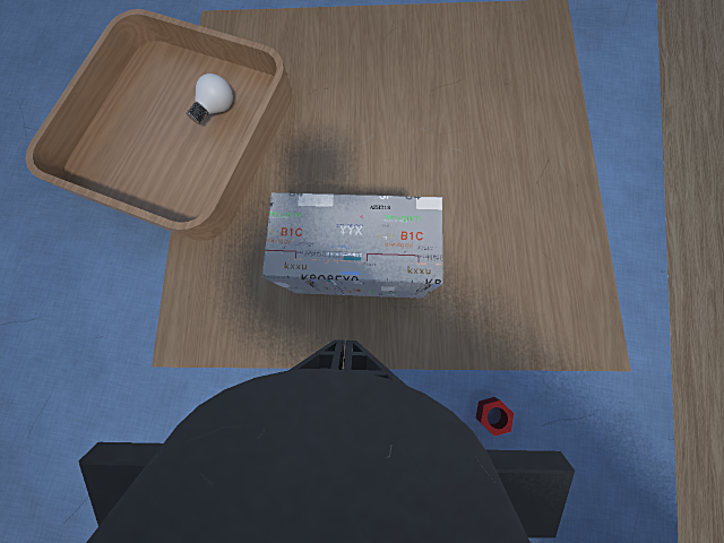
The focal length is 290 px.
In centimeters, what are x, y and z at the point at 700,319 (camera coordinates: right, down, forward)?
(103.1, 14.6, 88.9)

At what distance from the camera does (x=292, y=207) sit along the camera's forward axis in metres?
0.156

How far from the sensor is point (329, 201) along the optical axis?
15.6cm

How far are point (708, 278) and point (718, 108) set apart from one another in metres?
0.633

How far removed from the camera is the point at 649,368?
0.198 meters

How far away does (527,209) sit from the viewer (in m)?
0.223

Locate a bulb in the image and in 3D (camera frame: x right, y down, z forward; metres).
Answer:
[210,97], at (-0.116, -0.134, 0.224)

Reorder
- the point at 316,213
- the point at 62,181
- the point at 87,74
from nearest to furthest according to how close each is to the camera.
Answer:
the point at 316,213
the point at 62,181
the point at 87,74

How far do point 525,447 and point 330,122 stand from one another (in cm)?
27.9

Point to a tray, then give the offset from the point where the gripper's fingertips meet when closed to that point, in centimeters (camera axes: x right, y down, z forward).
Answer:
(149,130), offset (-17.0, -15.3, 11.0)

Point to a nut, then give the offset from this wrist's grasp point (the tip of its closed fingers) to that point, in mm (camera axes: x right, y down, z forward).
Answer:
[502,421], offset (100, 63, 56)

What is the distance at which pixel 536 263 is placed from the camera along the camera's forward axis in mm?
215

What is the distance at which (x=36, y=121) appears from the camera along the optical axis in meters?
0.254

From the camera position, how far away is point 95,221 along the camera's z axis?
0.233 m

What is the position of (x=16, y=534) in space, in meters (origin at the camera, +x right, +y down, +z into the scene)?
(-0.226, 0.172, 0.191)

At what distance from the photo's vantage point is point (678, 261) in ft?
3.037

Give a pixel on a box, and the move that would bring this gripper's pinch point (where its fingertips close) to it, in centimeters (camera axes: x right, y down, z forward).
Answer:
[354,244], offset (0.4, -4.8, 1.6)

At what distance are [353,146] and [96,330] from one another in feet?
0.788

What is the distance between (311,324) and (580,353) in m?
0.189

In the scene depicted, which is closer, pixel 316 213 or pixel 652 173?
pixel 316 213

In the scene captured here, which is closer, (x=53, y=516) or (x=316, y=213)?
(x=316, y=213)
